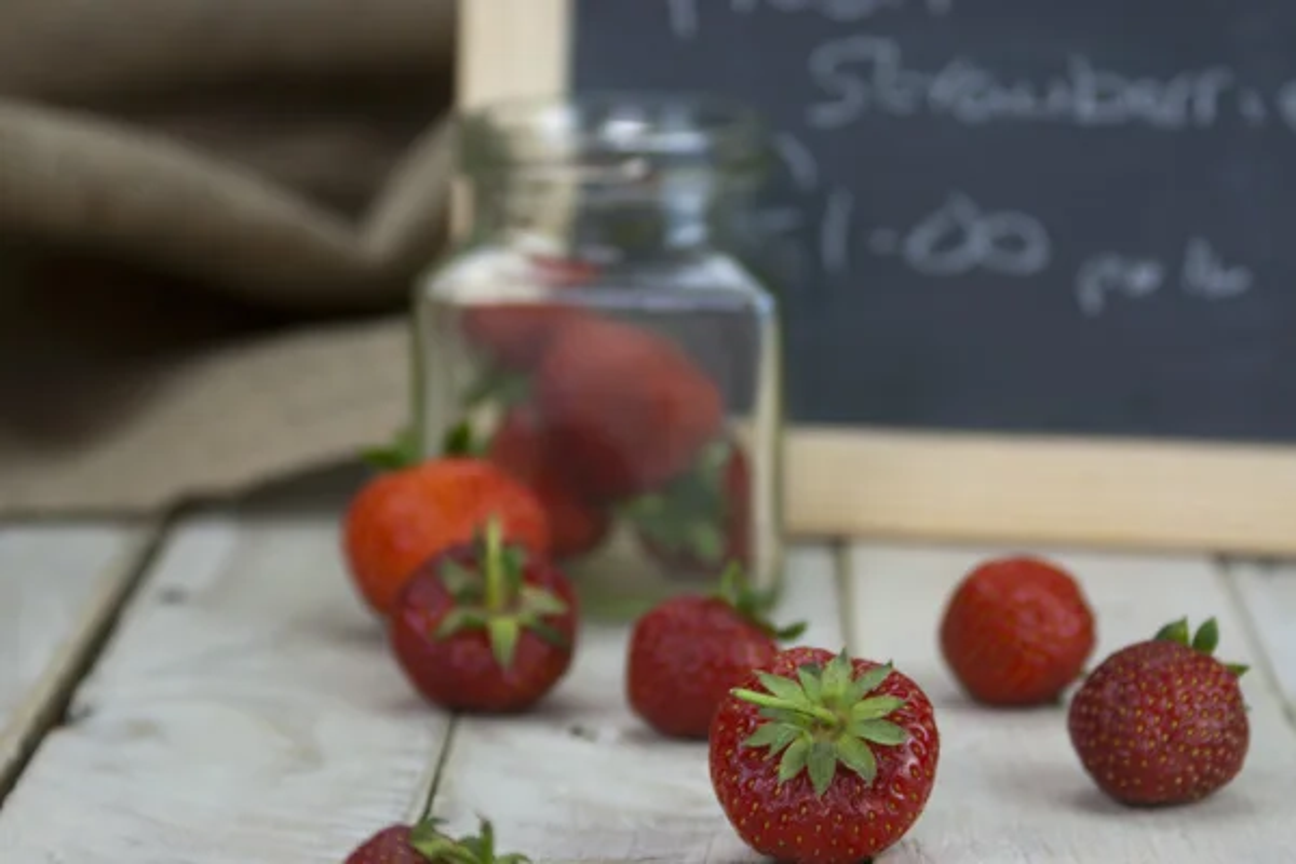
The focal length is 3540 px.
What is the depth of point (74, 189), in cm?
81.5
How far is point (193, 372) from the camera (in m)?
0.842
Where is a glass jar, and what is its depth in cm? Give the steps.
Location: (614, 338)
Endpoints: (567, 100), (662, 597)
Apparent size = sqrt((662 - 567)^2 + (597 - 100)^2) = 506 px
Real size ≈ 10.6 cm
Depth = focal length * real size / apparent size = 3540 * 10.6 / 506 = 74.2 cm
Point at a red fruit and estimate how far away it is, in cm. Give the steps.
Location: (430, 519)
Endpoints: (344, 549), (528, 489)
Apparent size = sqrt((528 - 344)^2 + (549 - 489)^2) = 194 px
Real size ≈ 3.9 cm
Depth = focal length * real size / apparent size = 3540 * 3.9 / 194 = 71.2 cm
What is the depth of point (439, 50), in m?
0.902
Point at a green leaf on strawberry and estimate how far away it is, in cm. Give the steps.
Location: (824, 720)
Endpoints: (744, 741), (899, 726)
Apparent size = sqrt((899 - 744)^2 + (741 - 726)^2) = 156 px
Real size ≈ 2.6 cm
Depth = focal length * real size / apparent size = 3540 * 2.6 / 156 = 59.0 cm
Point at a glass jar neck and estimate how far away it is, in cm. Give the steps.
Location: (610, 214)
Endpoints: (474, 214), (748, 206)
Apparent size = sqrt((748 - 474)^2 + (214 - 206)^2) = 274 px
Real size ≈ 5.8 cm
Depth = focal length * real size / apparent size = 3540 * 5.8 / 274 = 74.9 cm
